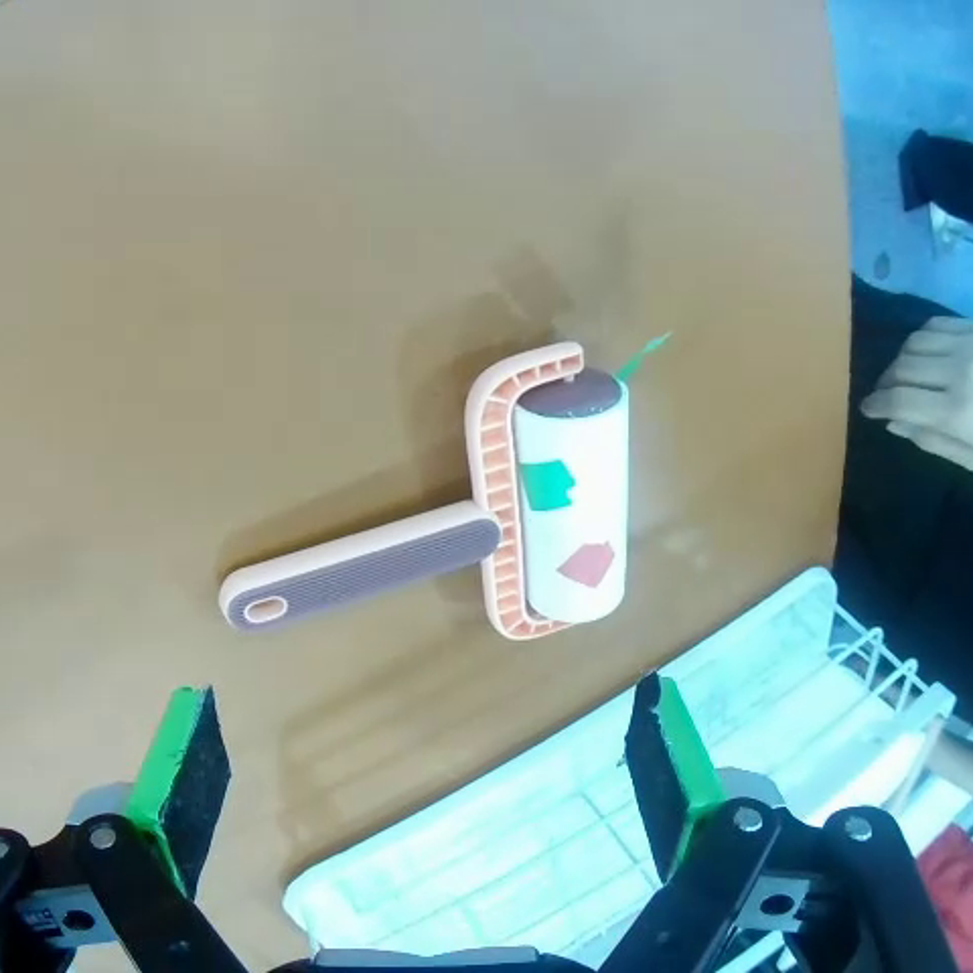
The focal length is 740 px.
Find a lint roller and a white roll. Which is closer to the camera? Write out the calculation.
Lint roller: pixel (542, 521), depth ≈ 29.0 cm
White roll: pixel (568, 424), depth ≈ 26.1 cm
Comparison: 26.1 < 29.0
Answer: white roll
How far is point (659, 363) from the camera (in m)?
0.322
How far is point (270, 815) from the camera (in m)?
0.360
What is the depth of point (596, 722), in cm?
42.4
